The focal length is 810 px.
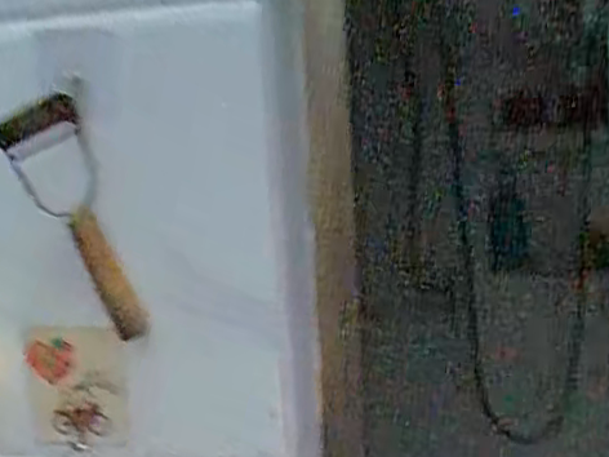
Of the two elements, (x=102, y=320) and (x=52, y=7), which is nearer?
(x=102, y=320)

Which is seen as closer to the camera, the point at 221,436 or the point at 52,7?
the point at 221,436

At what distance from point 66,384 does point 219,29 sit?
0.261 metres

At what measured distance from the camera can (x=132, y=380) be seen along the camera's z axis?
1.750 feet

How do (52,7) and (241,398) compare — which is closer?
(241,398)

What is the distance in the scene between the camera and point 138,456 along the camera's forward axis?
0.549 meters

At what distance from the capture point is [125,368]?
533mm

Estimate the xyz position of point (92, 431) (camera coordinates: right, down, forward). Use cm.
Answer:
(-14.6, 14.0, 55.3)

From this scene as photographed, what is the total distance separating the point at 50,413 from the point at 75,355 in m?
0.050

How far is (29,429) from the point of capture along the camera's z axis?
564 millimetres

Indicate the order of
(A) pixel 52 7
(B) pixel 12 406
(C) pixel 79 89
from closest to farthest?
(C) pixel 79 89 → (B) pixel 12 406 → (A) pixel 52 7

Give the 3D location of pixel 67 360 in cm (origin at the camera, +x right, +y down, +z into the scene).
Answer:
(-16.1, 9.0, 54.7)

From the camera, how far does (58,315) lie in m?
0.538

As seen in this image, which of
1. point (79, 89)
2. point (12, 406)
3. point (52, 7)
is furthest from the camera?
point (52, 7)

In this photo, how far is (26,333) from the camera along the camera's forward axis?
1.809 ft

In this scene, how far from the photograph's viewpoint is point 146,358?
526 millimetres

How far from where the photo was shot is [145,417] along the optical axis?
1.772 feet

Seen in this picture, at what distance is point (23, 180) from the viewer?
518 mm

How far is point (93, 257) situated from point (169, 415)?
117 mm

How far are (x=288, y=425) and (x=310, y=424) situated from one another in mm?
15

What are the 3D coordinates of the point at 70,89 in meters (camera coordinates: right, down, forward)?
(-0.146, -0.087, 0.502)

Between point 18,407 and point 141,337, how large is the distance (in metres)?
0.117

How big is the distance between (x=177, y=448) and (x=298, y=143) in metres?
0.221
